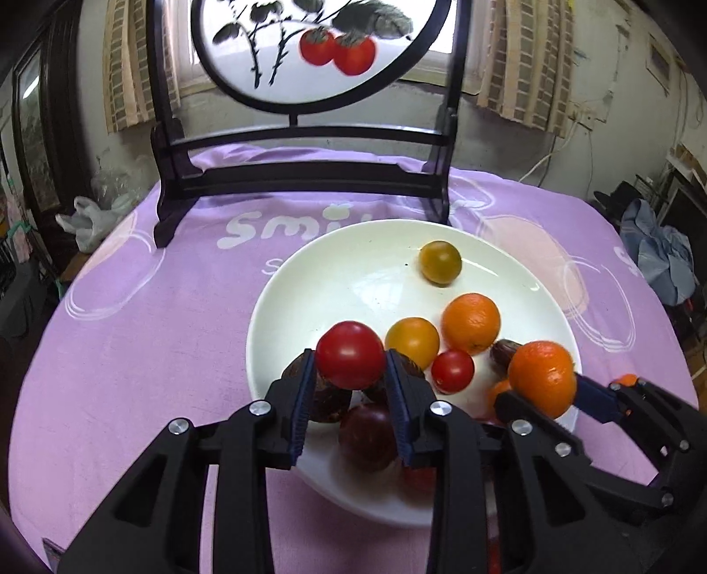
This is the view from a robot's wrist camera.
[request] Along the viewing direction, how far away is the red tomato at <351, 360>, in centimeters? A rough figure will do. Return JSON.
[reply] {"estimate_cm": 11}
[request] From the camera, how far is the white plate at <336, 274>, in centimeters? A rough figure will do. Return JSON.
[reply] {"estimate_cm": 23}
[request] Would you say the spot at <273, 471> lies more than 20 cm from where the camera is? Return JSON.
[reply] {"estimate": false}
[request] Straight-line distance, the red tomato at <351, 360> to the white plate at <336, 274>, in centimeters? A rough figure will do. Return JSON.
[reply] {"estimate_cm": 14}
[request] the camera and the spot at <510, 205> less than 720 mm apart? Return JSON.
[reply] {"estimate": true}
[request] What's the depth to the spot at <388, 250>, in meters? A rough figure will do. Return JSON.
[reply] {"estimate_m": 0.25}
